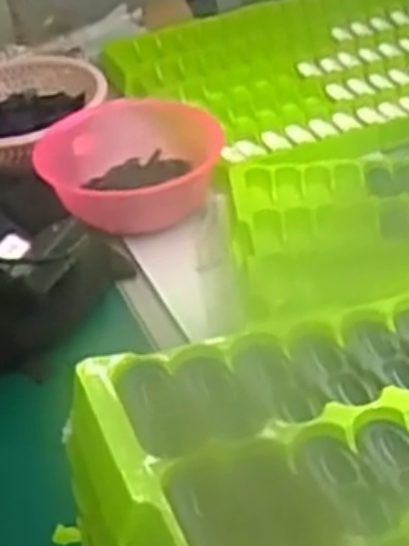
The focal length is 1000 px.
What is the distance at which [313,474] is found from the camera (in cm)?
44.2

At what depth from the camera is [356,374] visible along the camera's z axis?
19.52 inches

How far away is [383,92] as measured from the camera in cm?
119.6

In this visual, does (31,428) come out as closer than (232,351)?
No

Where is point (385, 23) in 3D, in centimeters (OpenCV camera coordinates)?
(23.4, -31.9, 132.2)

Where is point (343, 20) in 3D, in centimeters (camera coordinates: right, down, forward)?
(18.1, -32.3, 132.7)

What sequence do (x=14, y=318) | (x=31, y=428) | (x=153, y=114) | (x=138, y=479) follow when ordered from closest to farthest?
(x=138, y=479), (x=31, y=428), (x=14, y=318), (x=153, y=114)

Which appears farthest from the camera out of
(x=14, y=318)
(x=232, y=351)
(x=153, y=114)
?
(x=153, y=114)

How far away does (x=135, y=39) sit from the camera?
1.324 metres

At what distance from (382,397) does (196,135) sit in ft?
2.191

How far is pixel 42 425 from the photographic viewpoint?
2.468 feet

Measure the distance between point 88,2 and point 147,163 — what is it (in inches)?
19.47

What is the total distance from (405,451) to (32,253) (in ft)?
1.623

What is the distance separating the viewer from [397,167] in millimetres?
1068

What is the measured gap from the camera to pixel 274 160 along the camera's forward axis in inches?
41.28

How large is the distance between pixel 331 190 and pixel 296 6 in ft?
1.305

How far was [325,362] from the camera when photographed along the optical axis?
0.501 meters

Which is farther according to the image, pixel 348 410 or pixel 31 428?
pixel 31 428

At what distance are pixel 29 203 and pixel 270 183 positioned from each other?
9.66 inches

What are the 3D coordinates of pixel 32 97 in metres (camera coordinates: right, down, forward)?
(-0.202, -0.205, 1.229)

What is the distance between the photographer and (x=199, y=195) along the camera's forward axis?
1.022 m

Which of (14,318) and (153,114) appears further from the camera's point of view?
(153,114)

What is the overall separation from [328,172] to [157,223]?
18.3 cm
